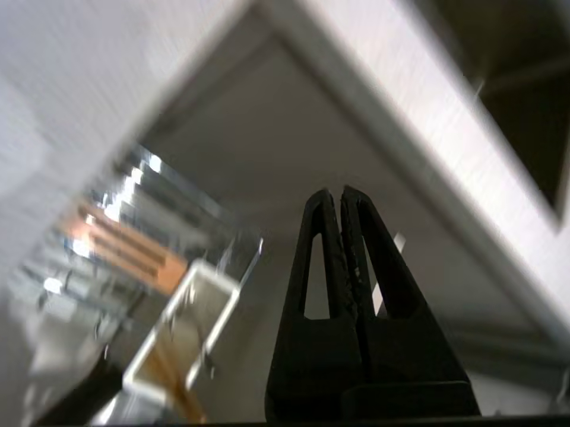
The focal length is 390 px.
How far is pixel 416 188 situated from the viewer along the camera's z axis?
432mm

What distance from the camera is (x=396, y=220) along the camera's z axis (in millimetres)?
508

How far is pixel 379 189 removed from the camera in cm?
46.3

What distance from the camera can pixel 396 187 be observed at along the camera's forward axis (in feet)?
1.458

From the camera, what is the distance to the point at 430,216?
0.465m

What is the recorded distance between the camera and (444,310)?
72.8cm
